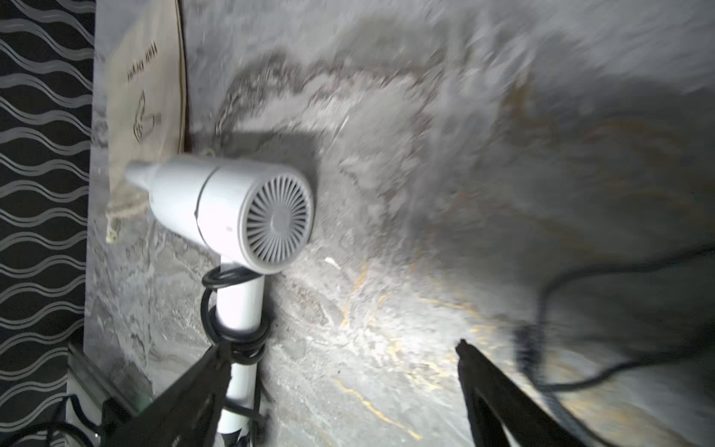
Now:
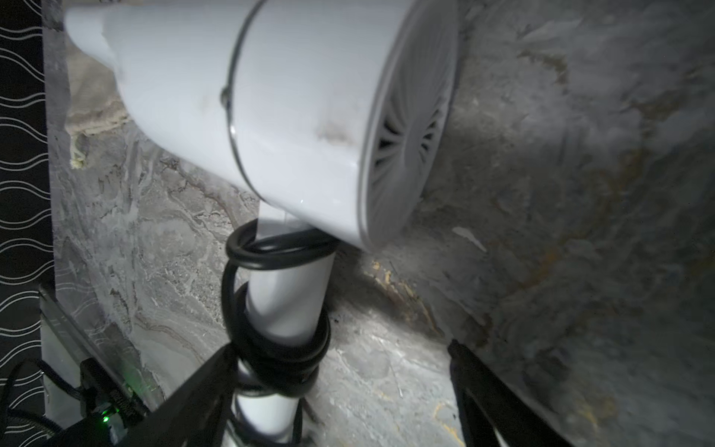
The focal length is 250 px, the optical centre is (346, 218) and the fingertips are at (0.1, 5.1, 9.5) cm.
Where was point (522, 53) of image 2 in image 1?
[341, 171]
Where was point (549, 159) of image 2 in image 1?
[357, 220]
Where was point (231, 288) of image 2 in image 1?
[206, 306]
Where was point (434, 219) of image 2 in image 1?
[317, 254]
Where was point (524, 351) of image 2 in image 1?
[362, 323]
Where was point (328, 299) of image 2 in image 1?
[270, 310]
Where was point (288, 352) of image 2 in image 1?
[242, 337]
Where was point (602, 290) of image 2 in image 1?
[385, 282]
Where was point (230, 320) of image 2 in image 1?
[207, 326]
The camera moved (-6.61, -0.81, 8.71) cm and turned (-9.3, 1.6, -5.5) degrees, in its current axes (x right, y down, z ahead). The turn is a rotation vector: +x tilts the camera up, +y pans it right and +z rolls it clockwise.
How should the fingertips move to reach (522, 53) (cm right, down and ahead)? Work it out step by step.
Same point in image 1: (341, 171)
Lens distortion: small
Without the rotation = (341, 171) rotated by (9.3, -1.6, 5.5) degrees = (340, 127)
Parallax in x = 340 − 522 = -182 px
Pixels from centre = 340 − 346 = -6 px
Depth = (focal length × move right − pixels from centre × move ahead) / parallax = (250 × (-6.61) − (-6) × 8.71) / (-182) = (-1652.5 − (-52.26)) / (-182) = -1600.24 / (-182) = 8.8 cm
Right of the camera ≈ 6.2 cm
Down from the camera ≈ -5.5 cm
Offset = (right, down, depth) − fingertips = (6.2, -5.5, 8.8) − (0.1, 5.1, 9.5) = (6.1, -10.6, -0.7) cm
Between the fingers? no
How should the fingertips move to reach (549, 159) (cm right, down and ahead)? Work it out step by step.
Same point in image 1: (357, 220)
Lens distortion: small
Without the rotation = (357, 220) rotated by (9.3, -1.6, 5.5) degrees = (352, 180)
Parallax in x = 352 − 549 = -197 px
Pixels from centre = 352 − 346 = 6 px
Depth = (focal length × move right − pixels from centre × move ahead) / parallax = (250 × (-6.61) − 6 × 8.71) / (-197) = (-1652.5 − 52.26) / (-197) = -1704.76 / (-197) = 8.7 cm
Right of the camera ≈ 7.2 cm
Down from the camera ≈ -1.9 cm
Offset = (right, down, depth) − fingertips = (7.2, -1.9, 8.7) − (0.1, 5.1, 9.5) = (7.1, -7.0, -0.8) cm
Between the fingers? no
